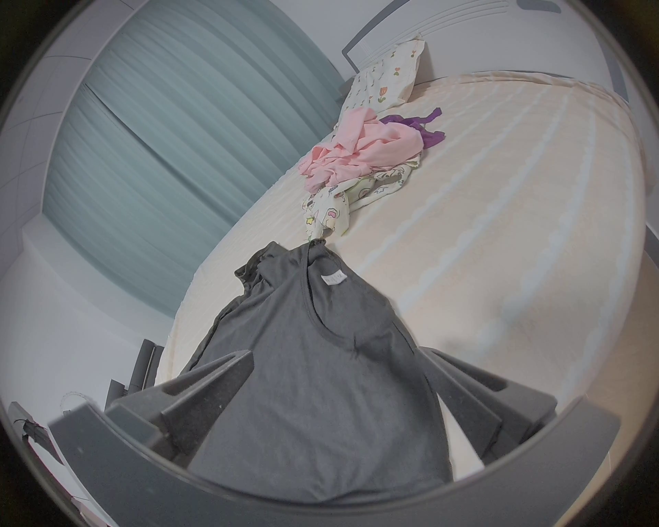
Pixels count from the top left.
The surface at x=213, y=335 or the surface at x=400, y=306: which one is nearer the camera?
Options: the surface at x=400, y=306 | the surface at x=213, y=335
the surface at x=400, y=306
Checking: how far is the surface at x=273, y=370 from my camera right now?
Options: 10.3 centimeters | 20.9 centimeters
20.9 centimeters
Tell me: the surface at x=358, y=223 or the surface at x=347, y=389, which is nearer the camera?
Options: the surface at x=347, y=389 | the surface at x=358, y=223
the surface at x=347, y=389
